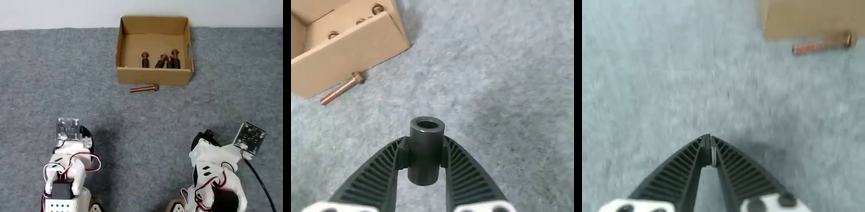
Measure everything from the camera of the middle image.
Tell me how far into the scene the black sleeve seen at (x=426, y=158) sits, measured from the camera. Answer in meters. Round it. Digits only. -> 0.12
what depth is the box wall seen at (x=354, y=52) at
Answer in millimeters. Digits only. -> 282
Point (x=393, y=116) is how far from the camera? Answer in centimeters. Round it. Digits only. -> 27
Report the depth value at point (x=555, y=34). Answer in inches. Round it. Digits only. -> 10
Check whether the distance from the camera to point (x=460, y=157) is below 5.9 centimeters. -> no
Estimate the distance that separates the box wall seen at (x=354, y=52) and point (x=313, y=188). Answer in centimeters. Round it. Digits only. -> 18
